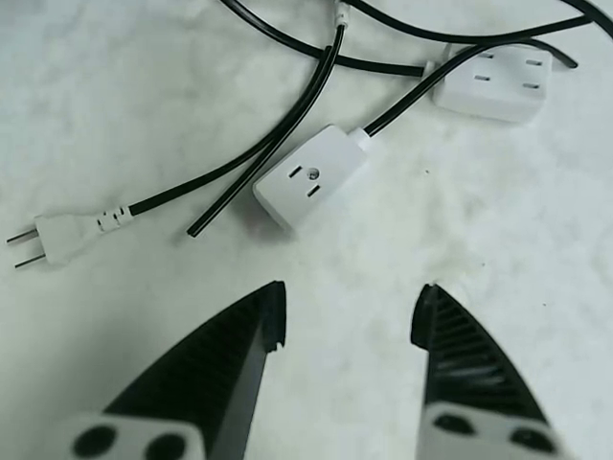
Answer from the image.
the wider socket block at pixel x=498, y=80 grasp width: 4 cm.
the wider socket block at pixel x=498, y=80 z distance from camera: 20 cm.
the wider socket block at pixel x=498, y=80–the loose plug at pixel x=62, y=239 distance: 21 cm.
